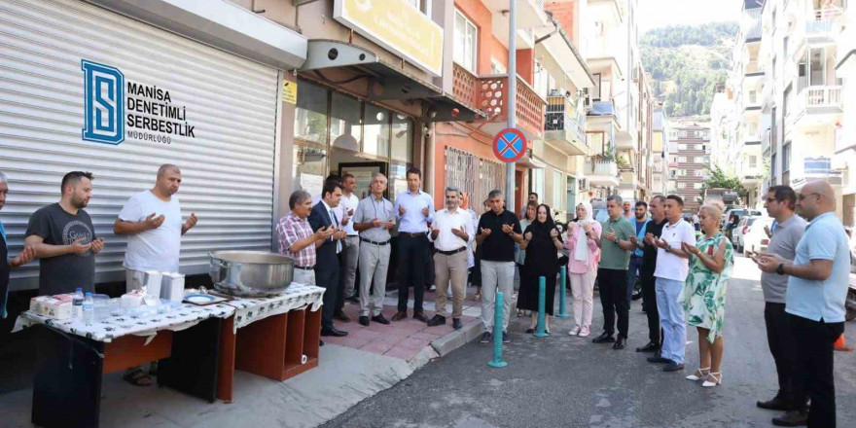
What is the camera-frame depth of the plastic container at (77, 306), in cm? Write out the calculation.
Edge pixels: (78, 287), (76, 321)
Physical size across the line of sight ≈ 23.7 cm
Apparent size = √((78 - 76)² + (321 - 287)²) = 34 px
Focal length ≈ 570 px
Depth = focal length × physical size / apparent size = 570 × 23.7 / 34 = 397.3 cm
